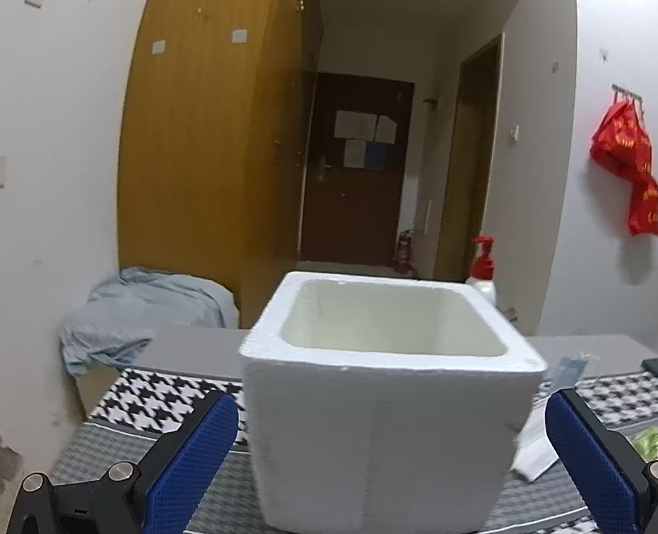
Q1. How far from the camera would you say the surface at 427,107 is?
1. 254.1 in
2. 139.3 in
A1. 2.

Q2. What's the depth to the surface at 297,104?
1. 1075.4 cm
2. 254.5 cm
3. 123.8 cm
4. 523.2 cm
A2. 2.

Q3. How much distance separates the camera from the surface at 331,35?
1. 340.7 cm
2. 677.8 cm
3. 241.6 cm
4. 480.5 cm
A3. 1.

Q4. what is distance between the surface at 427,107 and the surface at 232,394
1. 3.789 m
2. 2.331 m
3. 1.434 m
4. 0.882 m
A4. 1.

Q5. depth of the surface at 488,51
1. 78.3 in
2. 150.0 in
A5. 1.

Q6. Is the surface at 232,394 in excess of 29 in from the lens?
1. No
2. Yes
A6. 1.

